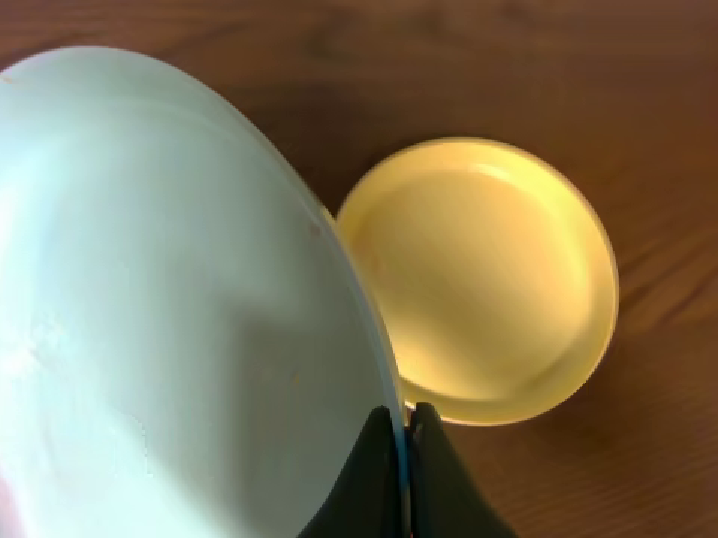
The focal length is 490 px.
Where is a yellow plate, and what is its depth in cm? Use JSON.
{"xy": [492, 277], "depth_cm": 32.7}
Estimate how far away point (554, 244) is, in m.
0.336
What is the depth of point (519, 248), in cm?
33.4
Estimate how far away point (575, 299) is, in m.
0.325
